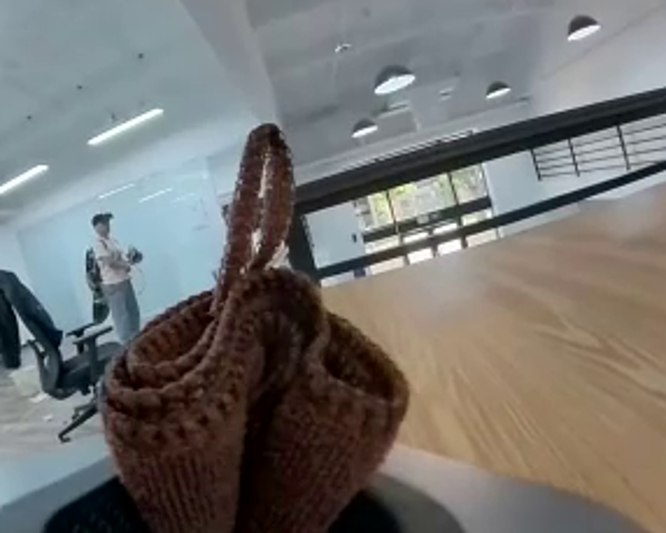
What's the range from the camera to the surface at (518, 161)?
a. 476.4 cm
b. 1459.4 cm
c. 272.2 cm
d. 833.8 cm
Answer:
d
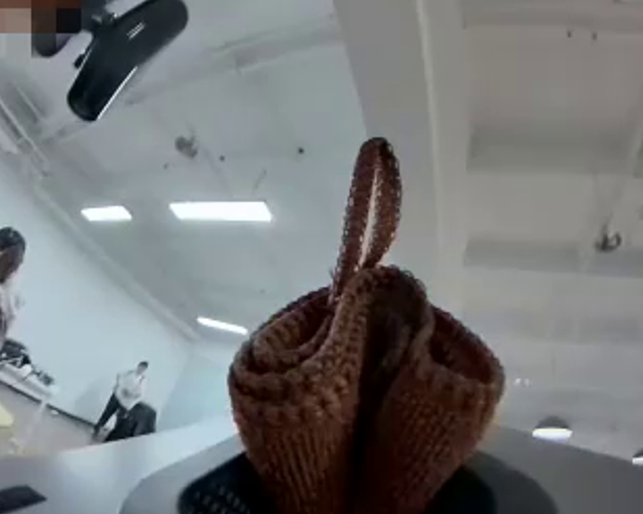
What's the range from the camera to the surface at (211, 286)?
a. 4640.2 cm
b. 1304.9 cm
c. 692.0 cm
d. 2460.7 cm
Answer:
c
